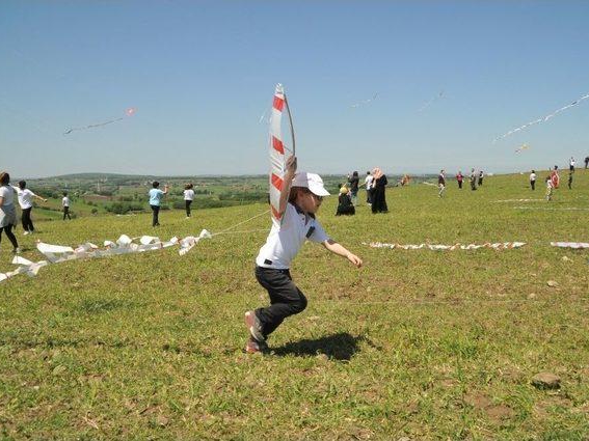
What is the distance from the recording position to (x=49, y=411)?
4.60m

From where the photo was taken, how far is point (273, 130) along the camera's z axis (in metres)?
5.08

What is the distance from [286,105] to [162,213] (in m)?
36.5

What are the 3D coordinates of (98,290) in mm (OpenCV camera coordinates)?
(-3636, 1290, 9379)

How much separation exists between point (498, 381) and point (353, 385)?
1448 mm

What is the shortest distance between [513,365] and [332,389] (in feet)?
6.60

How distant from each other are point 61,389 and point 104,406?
643 millimetres

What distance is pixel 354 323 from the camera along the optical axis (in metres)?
6.99

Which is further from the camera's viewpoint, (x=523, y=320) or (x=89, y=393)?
(x=523, y=320)

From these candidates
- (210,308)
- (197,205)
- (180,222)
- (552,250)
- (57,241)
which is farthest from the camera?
(197,205)

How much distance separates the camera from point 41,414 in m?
4.55

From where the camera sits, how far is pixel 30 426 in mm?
4308

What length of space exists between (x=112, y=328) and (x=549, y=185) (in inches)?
1176

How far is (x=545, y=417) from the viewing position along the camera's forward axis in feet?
14.0

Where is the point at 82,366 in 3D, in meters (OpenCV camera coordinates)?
(-2.32, 1.61, 5.55)

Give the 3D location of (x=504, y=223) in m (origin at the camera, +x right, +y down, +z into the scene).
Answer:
(7.61, 0.11, 18.03)

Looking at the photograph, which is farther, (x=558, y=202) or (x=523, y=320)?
(x=558, y=202)

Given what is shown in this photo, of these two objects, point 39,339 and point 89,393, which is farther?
point 39,339

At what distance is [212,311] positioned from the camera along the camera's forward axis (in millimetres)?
7807

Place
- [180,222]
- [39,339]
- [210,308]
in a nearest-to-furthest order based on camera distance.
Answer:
[39,339] → [210,308] → [180,222]

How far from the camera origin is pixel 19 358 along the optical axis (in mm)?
5876

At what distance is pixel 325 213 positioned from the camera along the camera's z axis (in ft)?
90.0

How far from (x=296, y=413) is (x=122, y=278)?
6921 mm
